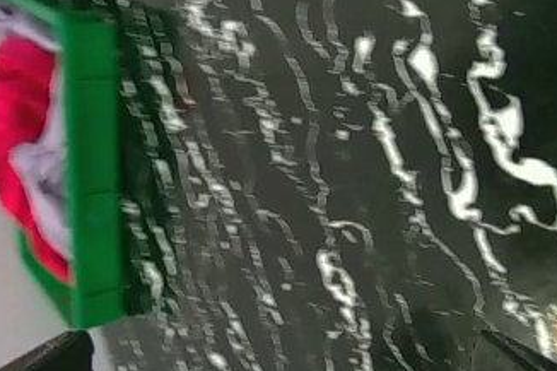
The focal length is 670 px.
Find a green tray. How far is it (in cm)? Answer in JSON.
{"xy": [87, 301], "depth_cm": 77.1}
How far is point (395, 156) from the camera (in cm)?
38.4
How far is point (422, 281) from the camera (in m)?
0.387
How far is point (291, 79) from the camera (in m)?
0.450
